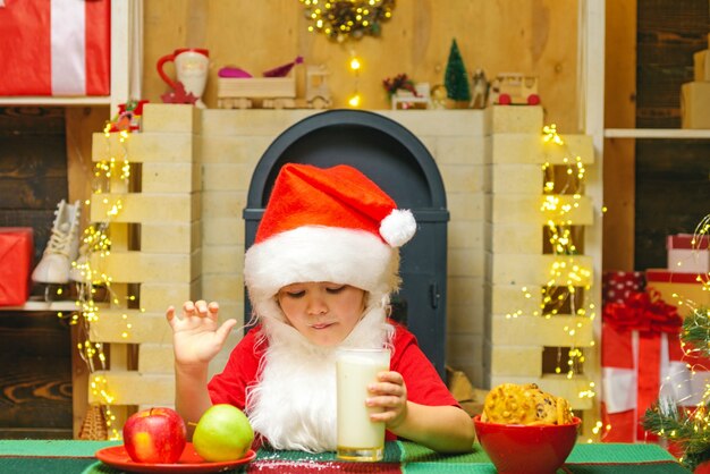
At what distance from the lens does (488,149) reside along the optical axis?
3561mm

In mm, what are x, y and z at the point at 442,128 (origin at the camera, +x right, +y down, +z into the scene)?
(292, -359, 3625)

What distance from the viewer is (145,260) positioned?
343 cm

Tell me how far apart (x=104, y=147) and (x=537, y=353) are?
4.92ft

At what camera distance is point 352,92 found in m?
3.80

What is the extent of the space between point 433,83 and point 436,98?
70 millimetres

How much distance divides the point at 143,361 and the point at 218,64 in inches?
42.3

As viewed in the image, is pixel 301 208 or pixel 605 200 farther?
pixel 605 200

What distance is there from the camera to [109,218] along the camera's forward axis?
343 centimetres

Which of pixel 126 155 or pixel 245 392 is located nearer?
pixel 245 392

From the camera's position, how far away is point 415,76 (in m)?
3.79

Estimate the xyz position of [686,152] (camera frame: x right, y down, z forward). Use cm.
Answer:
(119, -30, 393)

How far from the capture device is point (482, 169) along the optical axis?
12.0 ft

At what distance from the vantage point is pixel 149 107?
3.42 m

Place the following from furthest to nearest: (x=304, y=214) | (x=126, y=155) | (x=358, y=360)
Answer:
1. (x=126, y=155)
2. (x=304, y=214)
3. (x=358, y=360)

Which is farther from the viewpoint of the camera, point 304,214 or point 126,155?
point 126,155

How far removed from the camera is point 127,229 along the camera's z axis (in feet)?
11.5

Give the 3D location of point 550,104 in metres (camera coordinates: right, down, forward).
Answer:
(0.68, -0.46, 3.82)

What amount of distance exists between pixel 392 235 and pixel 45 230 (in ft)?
7.73

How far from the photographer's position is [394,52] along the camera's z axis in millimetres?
3805

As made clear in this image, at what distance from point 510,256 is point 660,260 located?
771 millimetres

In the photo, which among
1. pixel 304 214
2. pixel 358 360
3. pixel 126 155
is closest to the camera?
pixel 358 360

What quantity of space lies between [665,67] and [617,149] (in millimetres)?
333
